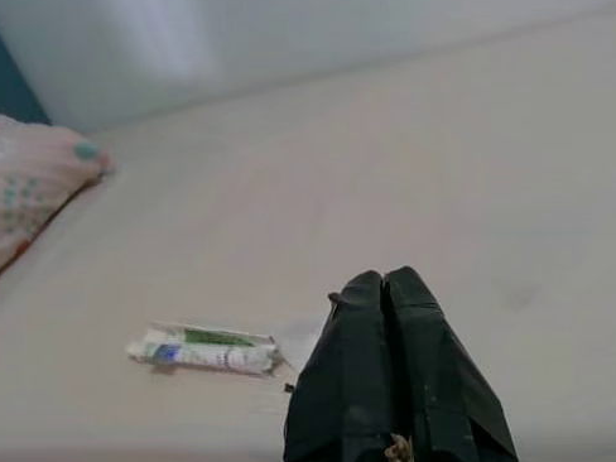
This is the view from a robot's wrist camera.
Depth to the surface at 70,232, please.
=> About 75.5 cm
Compared with the surface at 13,260, is the surface at 23,129 farther from the camera? Answer yes or no.
=> Yes
Which object lies further away from the lens, the surface at 561,23 or the surface at 164,443?
=> The surface at 561,23
Estimate the real-world distance between the surface at 513,335 and the surface at 164,443.
=> About 25.8 cm
Please report the distance between the lens and the surface at 529,340.
=> About 33.7 cm
Quick one: depth of the surface at 513,335?
=> About 34.4 cm
